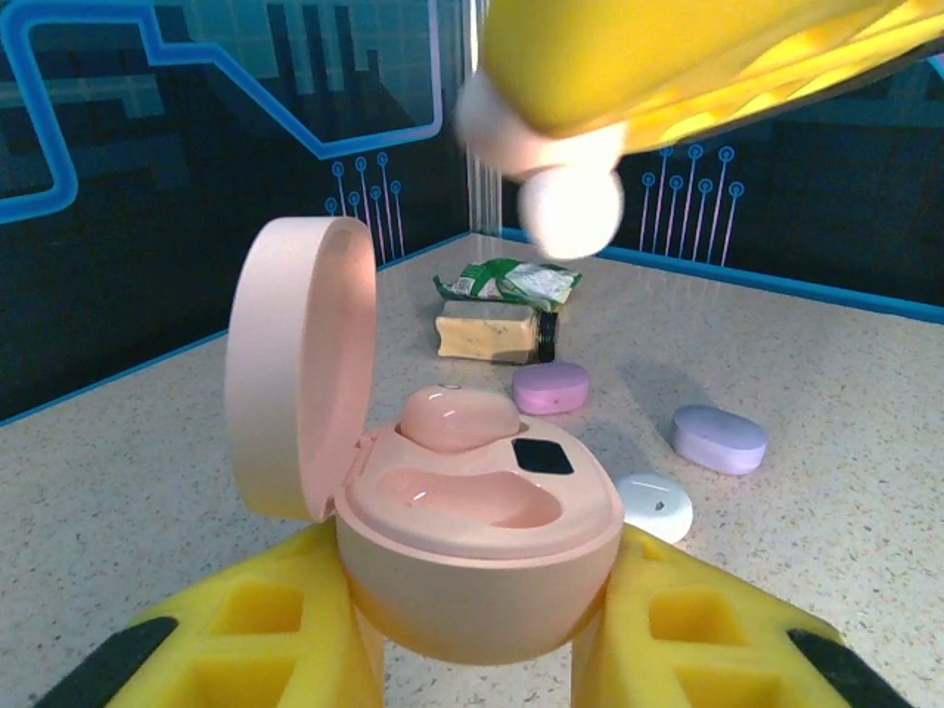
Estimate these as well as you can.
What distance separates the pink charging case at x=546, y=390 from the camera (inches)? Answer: Approx. 16.7 inches.
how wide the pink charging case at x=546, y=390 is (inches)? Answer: Approx. 2.2 inches.
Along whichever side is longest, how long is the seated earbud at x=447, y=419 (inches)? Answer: Approx. 0.8 inches.
